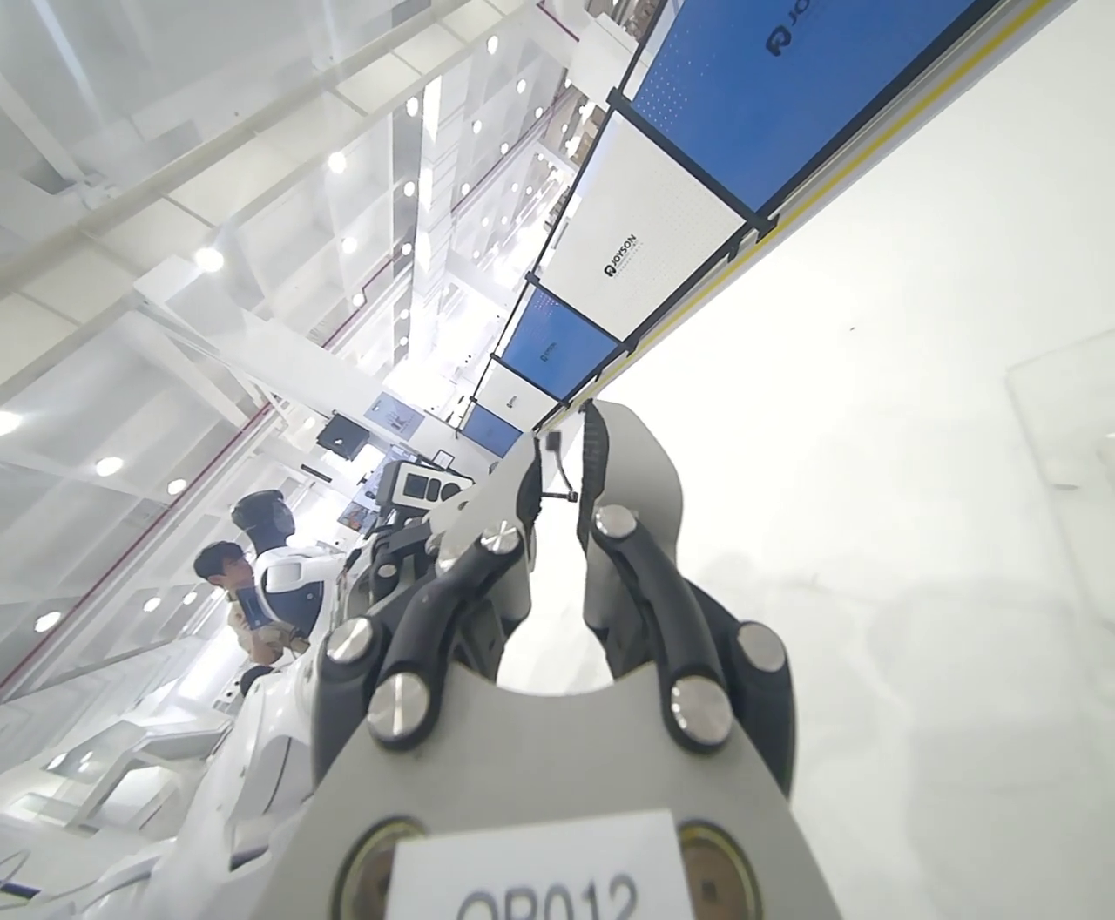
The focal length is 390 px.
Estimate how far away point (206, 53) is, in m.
2.549
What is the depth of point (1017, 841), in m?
0.099
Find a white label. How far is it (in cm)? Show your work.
Pixel: (617, 867)
Endpoints: (393, 865), (682, 865)
Span in the image = 682 - 393 = 289 px
Real span ≈ 3.3 cm
Depth = focal length · real span / span in the image = 390 · 3.3 / 289 = 4.5 cm
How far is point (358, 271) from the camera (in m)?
4.475
